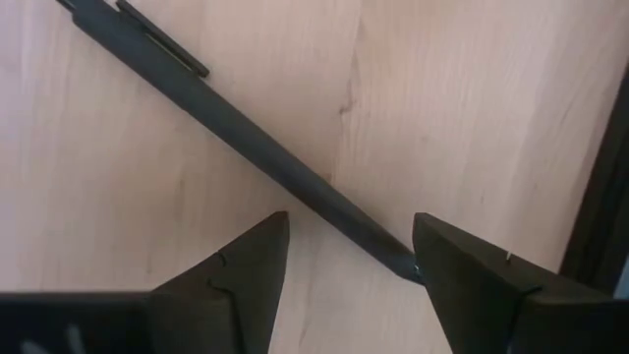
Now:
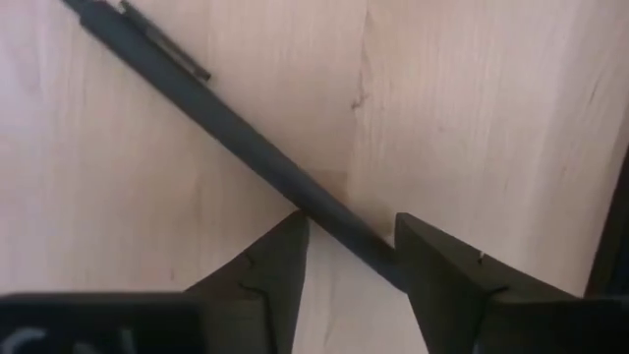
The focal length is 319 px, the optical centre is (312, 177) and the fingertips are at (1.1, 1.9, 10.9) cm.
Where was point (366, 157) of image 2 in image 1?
[350, 161]
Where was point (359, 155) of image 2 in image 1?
[344, 158]
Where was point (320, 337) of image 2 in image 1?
[297, 335]
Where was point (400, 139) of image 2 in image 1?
[384, 145]
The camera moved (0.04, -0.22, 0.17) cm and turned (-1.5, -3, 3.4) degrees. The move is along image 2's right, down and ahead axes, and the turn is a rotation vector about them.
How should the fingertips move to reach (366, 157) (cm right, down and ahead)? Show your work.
Same point in image 1: (350, 161)
Lens distortion: small
Corrected for the turn = (350, 161) rotated by (1.5, 3, -3.4) degrees = (366, 150)
Parallax in y = 150 - 157 = -7 px, too small to triangulate
Depth: about 9.0 cm
Right of the camera = (x - centre x) * depth / focal length = (366 - 312) * 9.0 / 319 = 1.5 cm
Down from the camera = (y - centre y) * depth / focal length = (157 - 177) * 9.0 / 319 = -0.6 cm
From the fingertips = (right, down, depth) - fingertips = (1.5, -0.6, 9.0) - (1.1, 1.9, 10.9) = (0.4, -2.5, -1.9) cm
If I closed now, would that point be between the fingertips? no
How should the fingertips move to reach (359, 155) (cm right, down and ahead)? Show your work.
Same point in image 1: (344, 158)
Lens distortion: small
Corrected for the turn = (344, 158) rotated by (1.5, 3, -3.4) degrees = (360, 147)
Parallax in y = 147 - 155 = -8 px, too small to triangulate
Depth: about 9.0 cm
Right of the camera = (x - centre x) * depth / focal length = (359 - 312) * 9.0 / 319 = 1.3 cm
Down from the camera = (y - centre y) * depth / focal length = (155 - 177) * 9.0 / 319 = -0.6 cm
From the fingertips = (right, down, depth) - fingertips = (1.3, -0.6, 9.0) - (1.1, 1.9, 10.9) = (0.2, -2.5, -1.9) cm
If I closed now, would that point be between the fingertips? no
